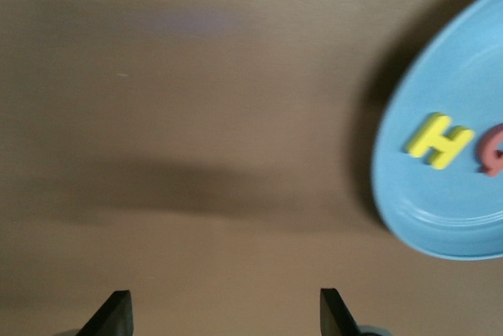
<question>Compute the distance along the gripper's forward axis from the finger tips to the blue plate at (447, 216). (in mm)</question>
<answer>80 mm</answer>
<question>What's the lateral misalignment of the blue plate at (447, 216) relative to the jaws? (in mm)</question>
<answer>Right 163 mm</answer>
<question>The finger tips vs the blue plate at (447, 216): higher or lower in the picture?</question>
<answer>Lower</answer>
